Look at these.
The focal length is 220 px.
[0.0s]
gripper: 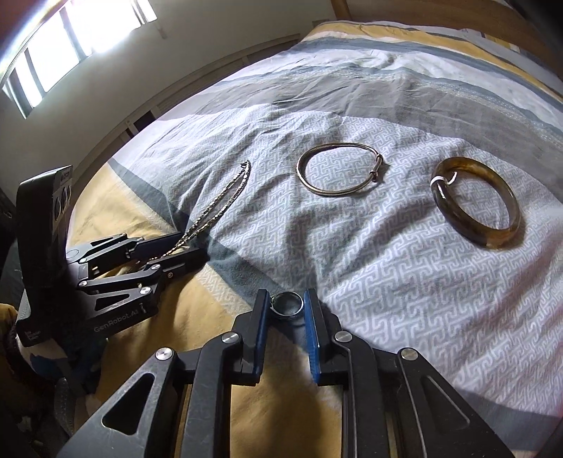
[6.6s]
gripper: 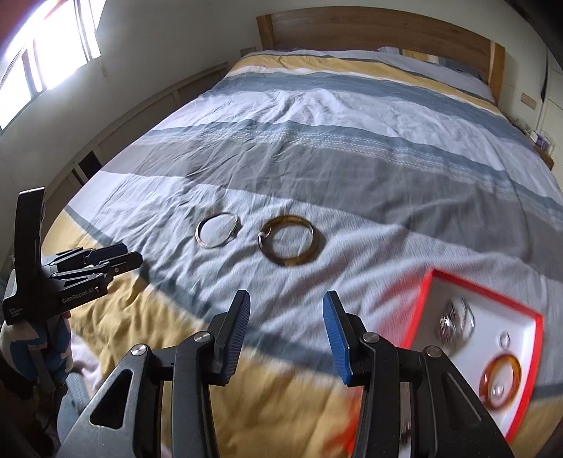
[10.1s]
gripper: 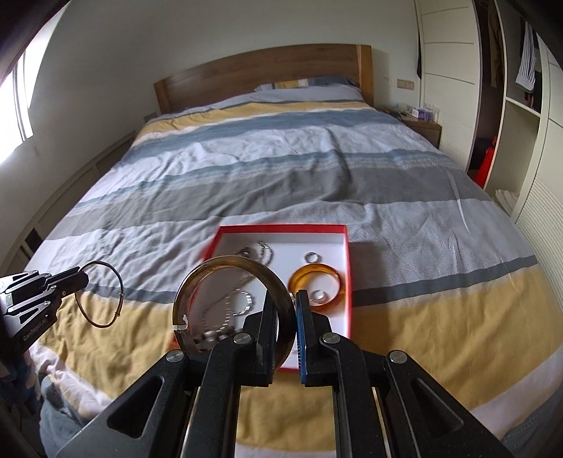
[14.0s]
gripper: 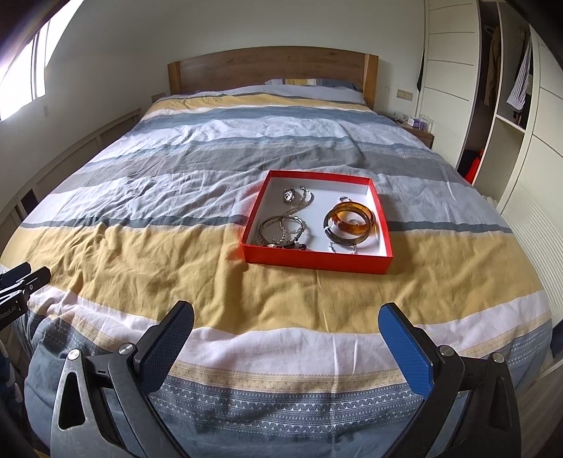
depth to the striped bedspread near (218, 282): 0.27 m
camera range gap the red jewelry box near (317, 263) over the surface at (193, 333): 0.07 m
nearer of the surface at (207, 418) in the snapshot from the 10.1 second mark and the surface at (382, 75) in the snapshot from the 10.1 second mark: the surface at (207, 418) in the snapshot from the 10.1 second mark
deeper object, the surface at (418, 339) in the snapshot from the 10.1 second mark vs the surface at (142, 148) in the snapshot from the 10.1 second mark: the surface at (142, 148) in the snapshot from the 10.1 second mark
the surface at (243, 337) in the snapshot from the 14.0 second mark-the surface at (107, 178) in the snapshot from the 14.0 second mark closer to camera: the surface at (243, 337) in the snapshot from the 14.0 second mark
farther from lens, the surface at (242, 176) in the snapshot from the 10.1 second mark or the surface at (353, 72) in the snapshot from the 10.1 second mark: the surface at (353, 72) in the snapshot from the 10.1 second mark
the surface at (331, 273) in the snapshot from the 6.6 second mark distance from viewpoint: 0.24 m
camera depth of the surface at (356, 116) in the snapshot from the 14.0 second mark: 1.00 m
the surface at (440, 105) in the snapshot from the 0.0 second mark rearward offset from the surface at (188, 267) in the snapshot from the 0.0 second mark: 0.03 m
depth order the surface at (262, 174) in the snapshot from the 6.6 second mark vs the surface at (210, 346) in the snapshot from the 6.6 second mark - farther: the surface at (262, 174) in the snapshot from the 6.6 second mark
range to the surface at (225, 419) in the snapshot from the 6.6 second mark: 0.16 m
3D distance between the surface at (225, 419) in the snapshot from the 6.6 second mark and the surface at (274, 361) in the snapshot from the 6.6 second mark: 0.09 m
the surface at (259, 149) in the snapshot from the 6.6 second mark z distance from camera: 0.42 m
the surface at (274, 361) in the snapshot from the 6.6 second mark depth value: 0.19 m
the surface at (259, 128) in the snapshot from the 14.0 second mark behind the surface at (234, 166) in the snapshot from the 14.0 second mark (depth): 0.27 m
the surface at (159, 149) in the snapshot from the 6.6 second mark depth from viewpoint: 0.53 m
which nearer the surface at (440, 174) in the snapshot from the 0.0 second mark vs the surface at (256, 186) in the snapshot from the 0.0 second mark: the surface at (440, 174) in the snapshot from the 0.0 second mark
